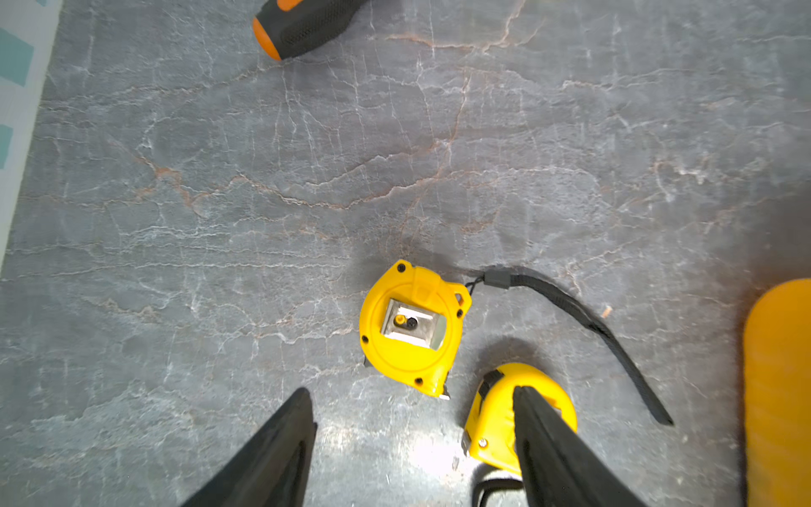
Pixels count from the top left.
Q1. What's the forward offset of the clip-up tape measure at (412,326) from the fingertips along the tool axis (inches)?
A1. 2.3 in

